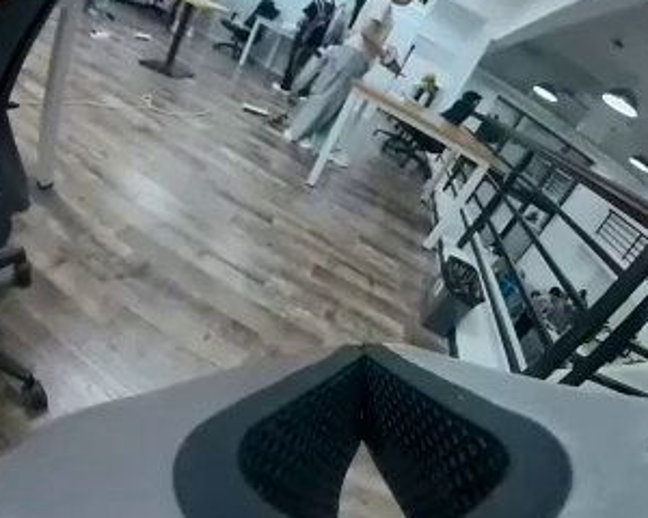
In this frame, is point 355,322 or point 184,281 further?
point 355,322

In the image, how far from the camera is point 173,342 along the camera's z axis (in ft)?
3.204

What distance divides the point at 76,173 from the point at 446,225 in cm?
209.1

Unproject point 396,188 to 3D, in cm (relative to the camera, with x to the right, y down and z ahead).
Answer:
(66.5, -63.7, 289.6)

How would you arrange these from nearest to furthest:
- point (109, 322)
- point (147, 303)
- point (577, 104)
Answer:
1. point (109, 322)
2. point (147, 303)
3. point (577, 104)

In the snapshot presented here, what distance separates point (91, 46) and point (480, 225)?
361.8 centimetres

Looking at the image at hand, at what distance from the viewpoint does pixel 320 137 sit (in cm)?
265.2

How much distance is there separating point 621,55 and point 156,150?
580.5cm

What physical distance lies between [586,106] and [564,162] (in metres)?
5.508

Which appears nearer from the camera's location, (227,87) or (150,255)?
(150,255)

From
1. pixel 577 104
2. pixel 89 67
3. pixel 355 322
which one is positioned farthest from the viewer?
pixel 577 104

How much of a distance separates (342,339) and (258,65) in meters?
4.724

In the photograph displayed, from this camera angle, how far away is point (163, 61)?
2.693 m

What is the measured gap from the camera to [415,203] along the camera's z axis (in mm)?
2811

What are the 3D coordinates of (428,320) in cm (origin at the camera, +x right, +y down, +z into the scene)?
(48.9, 30.5, 152.5)

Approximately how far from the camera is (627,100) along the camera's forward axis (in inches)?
104.87

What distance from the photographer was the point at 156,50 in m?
2.950

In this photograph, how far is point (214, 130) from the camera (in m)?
2.165

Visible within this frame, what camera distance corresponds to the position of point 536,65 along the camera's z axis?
178.70 inches

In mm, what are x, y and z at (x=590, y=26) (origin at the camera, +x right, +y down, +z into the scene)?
(3734, -3076, 2867)

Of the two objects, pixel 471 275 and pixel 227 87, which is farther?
pixel 227 87

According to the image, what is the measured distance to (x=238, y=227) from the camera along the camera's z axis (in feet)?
4.946

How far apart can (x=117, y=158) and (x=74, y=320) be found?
0.941 m
